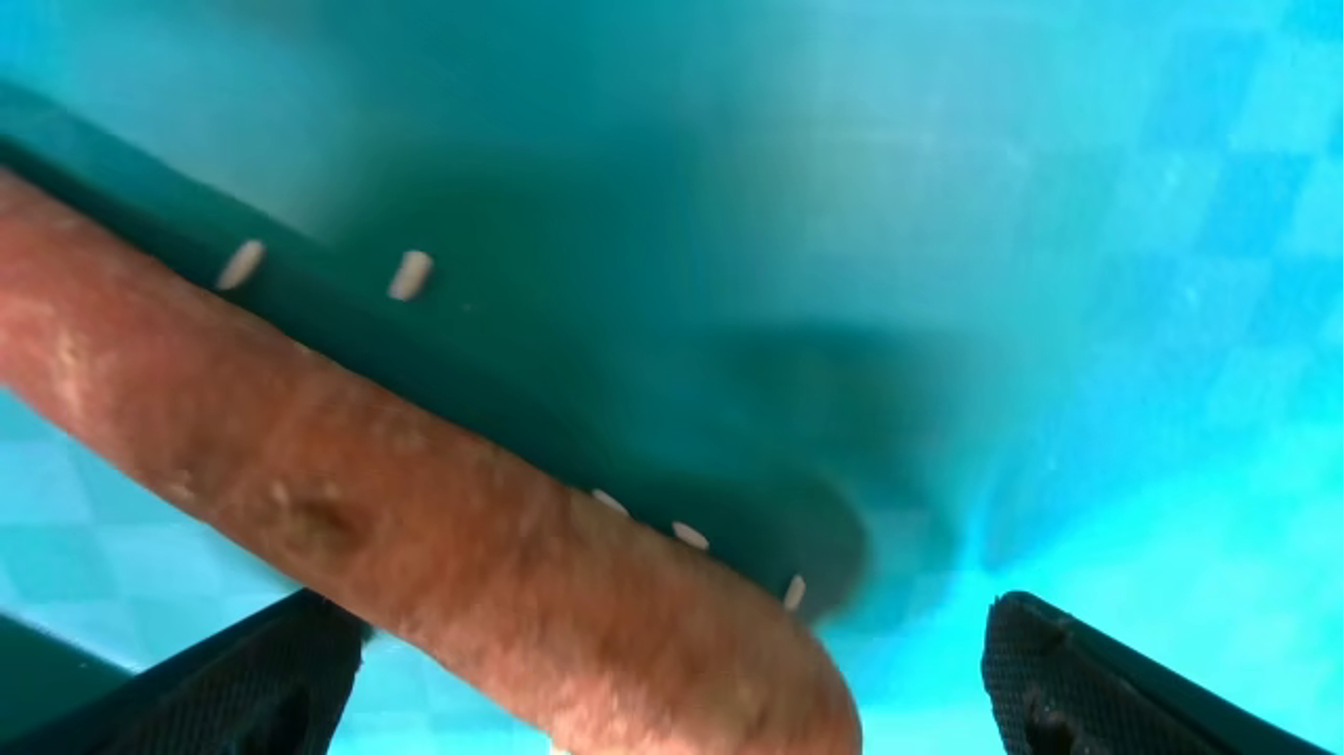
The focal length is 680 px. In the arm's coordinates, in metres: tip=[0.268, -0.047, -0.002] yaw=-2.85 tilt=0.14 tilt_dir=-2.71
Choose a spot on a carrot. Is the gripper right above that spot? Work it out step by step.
Carrot: at (590, 619)
Going straight down, the gripper lands at: (666, 620)
Gap right in the image ≈ -0.011 m
Gap up in the image ≈ 0.013 m
Image right, in the arm's axes = (cos(yaw), sin(yaw)) = (cos(-2.85), sin(-2.85)) = (-0.958, -0.287)
Image up, in the arm's axes = (-sin(yaw), cos(yaw)) = (0.287, -0.958)
Move = gap right * image right + gap up * image up = -0.011 * (-0.958, -0.287) + 0.013 * (0.287, -0.958) = (0.014, -0.009) m
Goal = tip + move = (0.268, -0.047) + (0.014, -0.009) = (0.282, -0.056) m
Length of the move = sqrt(0.014^2 + (-0.009)^2) = 0.017 m
Lined up (within 0.02 m)? 0.017 < 0.02, so yes
